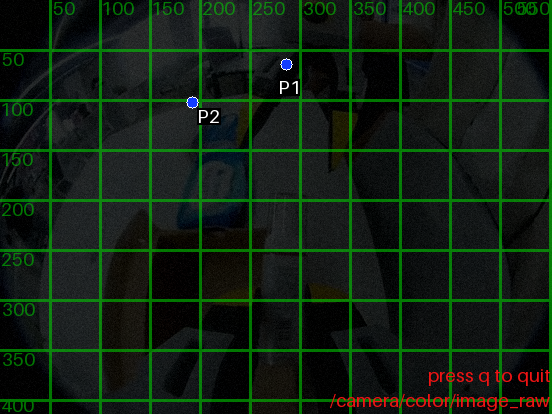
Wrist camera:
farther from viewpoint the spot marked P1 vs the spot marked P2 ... the spot marked P2
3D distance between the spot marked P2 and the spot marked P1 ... 112.5 inches
